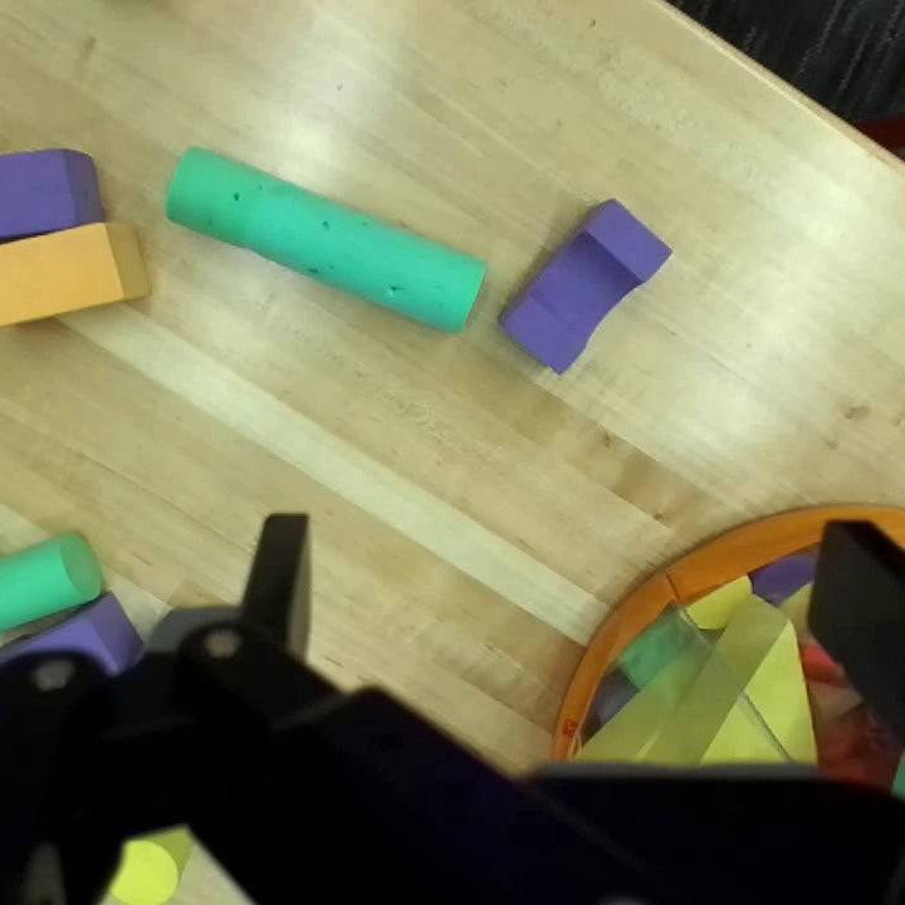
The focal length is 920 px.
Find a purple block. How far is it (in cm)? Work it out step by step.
Location: (11, 196)
Edge pixels: (1, 155), (11, 237)
Apparent size = √((11 − 1)² + (237 − 155)²) = 83 px
Physical size ≈ 3.9 cm
Depth = focal length × physical size ÷ apparent size = 920 × 3.9 ÷ 83 = 43.2 cm
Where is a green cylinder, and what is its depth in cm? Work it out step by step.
Location: (229, 202)
Edge pixels: (172, 178), (474, 300)
Apparent size = √((474 − 172)² + (300 − 178)²) = 326 px
Physical size ≈ 15.6 cm
Depth = focal length × physical size ÷ apparent size = 920 × 15.6 ÷ 326 = 44.0 cm
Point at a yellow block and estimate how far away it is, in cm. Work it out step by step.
Location: (62, 272)
Edge pixels: (45, 235), (62, 313)
Apparent size = √((62 − 45)² + (313 − 235)²) = 80 px
Physical size ≈ 3.8 cm
Depth = focal length × physical size ÷ apparent size = 920 × 3.8 ÷ 80 = 43.7 cm
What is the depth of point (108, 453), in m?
0.495
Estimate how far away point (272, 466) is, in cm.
49.1
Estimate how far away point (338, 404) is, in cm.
48.4
